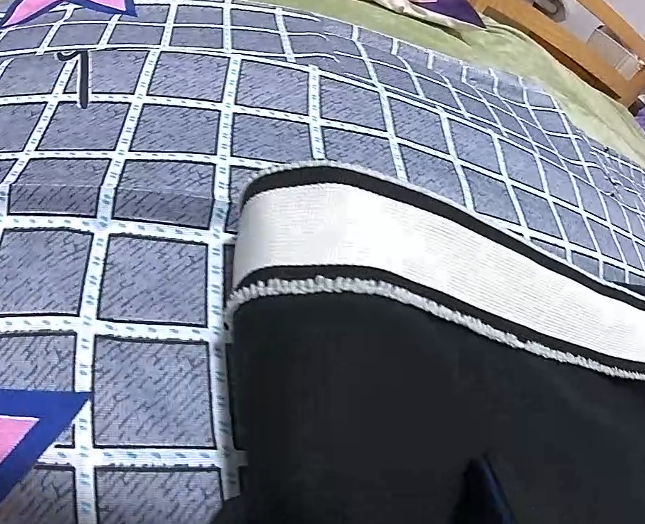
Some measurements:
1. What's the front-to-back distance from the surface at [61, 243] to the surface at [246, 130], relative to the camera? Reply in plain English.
That's about 0.060 meters.
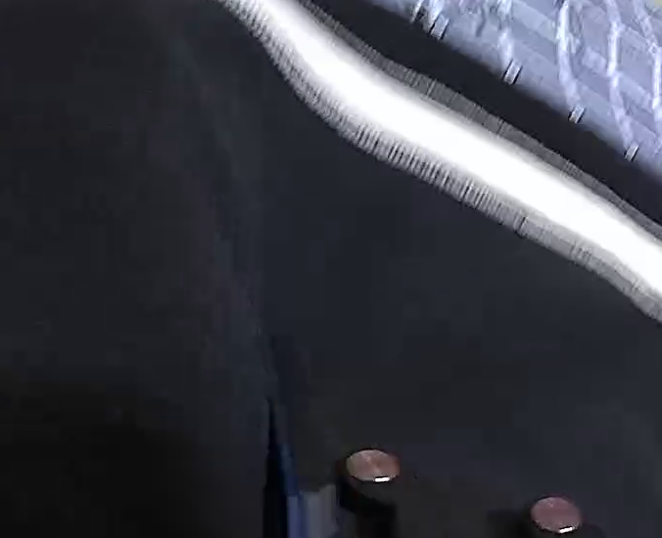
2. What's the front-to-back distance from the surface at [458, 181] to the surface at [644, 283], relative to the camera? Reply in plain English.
That's about 0.038 meters.
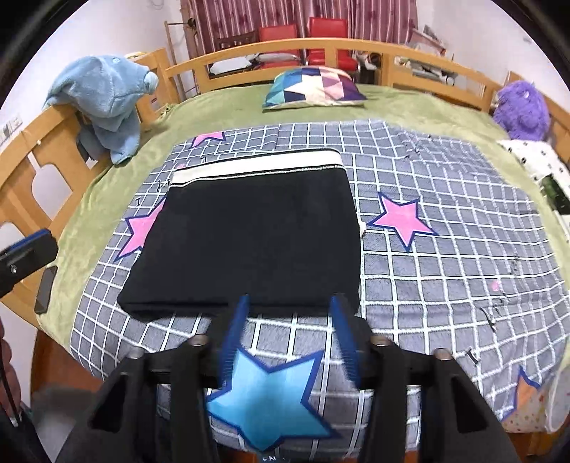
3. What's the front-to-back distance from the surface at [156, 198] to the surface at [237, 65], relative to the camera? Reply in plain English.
That's about 0.944 meters.
